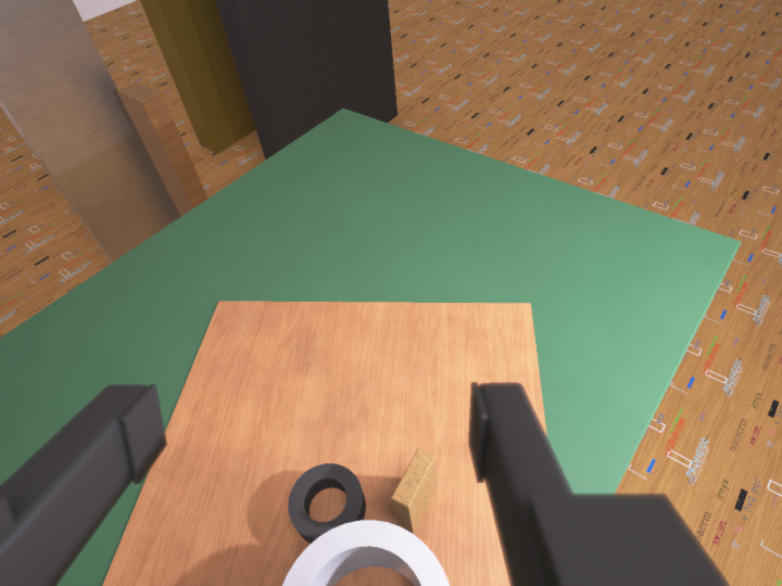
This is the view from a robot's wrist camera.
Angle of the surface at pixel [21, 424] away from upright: 90°
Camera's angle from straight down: 42°
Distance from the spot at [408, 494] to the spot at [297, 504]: 3.7in
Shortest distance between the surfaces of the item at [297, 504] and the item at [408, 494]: 1.0in
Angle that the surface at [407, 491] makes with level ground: 1°
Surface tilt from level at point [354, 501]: 0°
